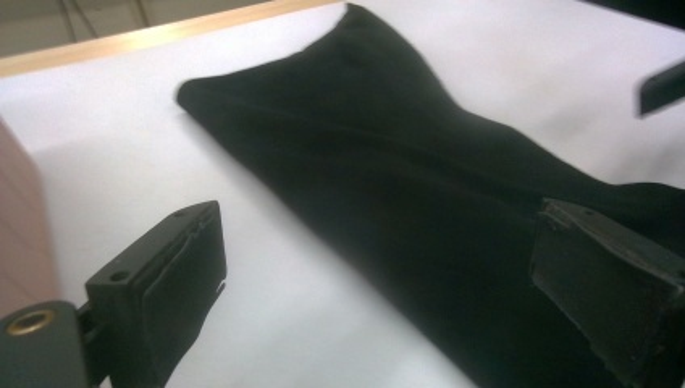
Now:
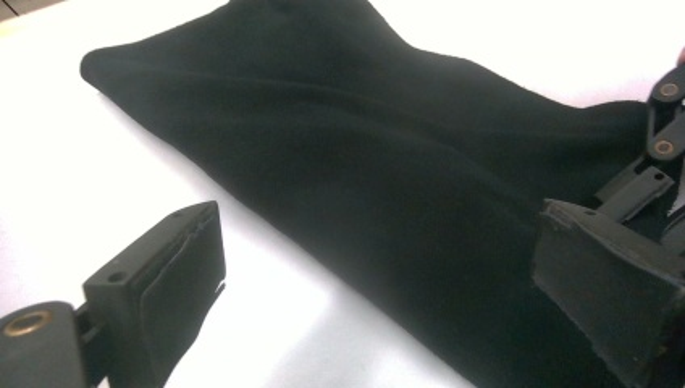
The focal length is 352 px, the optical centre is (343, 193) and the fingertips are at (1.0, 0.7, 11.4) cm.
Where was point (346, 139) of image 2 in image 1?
[400, 185]
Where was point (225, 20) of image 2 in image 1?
[301, 66]
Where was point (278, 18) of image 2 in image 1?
[349, 71]
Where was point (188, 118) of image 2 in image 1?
[270, 150]
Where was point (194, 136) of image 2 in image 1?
[276, 167]
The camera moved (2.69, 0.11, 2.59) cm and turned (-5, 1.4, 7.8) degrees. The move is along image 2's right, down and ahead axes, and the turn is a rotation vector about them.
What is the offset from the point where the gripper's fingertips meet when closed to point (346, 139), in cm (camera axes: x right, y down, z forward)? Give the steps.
Match in image 1: (400, 185)
Lens distortion: small
Without the rotation = (400, 185) rotated by (5, -1.4, -7.8) degrees = (388, 147)
Parallax in x = 388 - 346 = 42 px
Pixels from centre = 388 - 343 = 45 px
Depth = (focal length * move right - pixels from centre * move ahead) / parallax = (352 * 2.69 - 45 * 2.59) / 42 = (946.88 - 116.55) / 42 = 830.33 / 42 = 19.8 cm
Right of the camera = (x - centre x) * depth / focal length = (346 - 343) * 19.8 / 352 = 0.2 cm
Down from the camera = (y - centre y) * depth / focal length = (139 - 193) * 19.8 / 352 = -3.0 cm
From the fingertips = (right, down, depth) - fingertips = (0.2, -3.0, 19.8) - (1.0, 0.7, 11.4) = (-0.8, -3.7, 8.4) cm
Would closing now pinch that exact spot? no
